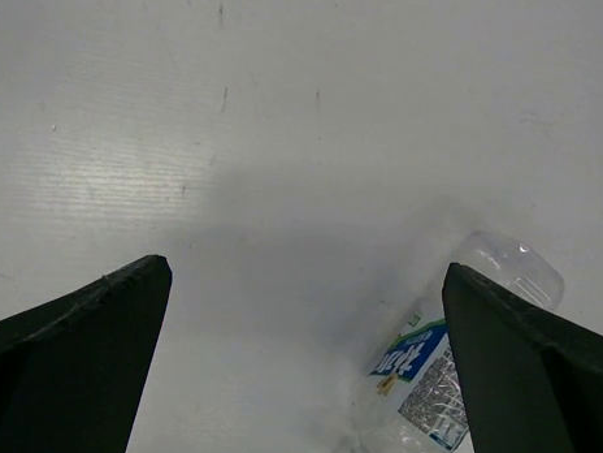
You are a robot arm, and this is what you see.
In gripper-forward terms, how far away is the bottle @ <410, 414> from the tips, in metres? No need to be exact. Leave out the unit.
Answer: 0.02
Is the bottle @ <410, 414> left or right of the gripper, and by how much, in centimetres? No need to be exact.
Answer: 6 to the right
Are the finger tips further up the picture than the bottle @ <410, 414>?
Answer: yes
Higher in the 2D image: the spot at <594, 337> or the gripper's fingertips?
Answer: the gripper's fingertips
